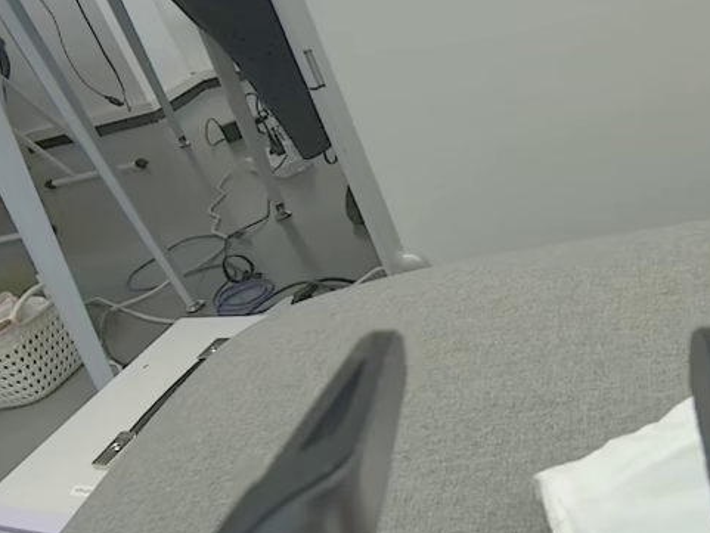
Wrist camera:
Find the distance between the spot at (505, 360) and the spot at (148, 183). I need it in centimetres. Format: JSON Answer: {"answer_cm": 221.5}
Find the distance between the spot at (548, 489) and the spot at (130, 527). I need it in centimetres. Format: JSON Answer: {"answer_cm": 20.8}
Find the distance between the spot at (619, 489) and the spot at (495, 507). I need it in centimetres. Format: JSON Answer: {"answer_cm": 4.8}
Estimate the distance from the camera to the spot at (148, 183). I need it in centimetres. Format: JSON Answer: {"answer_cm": 240.8}
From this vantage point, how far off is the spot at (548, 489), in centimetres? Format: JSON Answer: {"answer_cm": 22.8}
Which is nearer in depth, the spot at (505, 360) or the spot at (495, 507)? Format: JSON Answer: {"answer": "spot at (495, 507)"}
